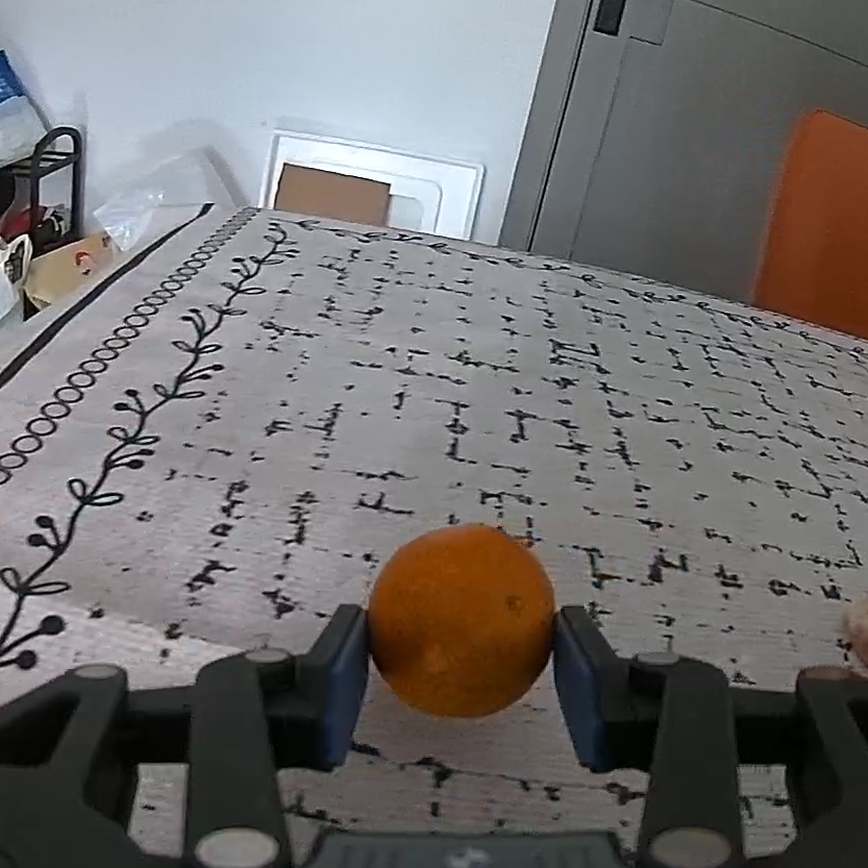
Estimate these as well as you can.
the round orange fruit width estimate ... 3.4 cm
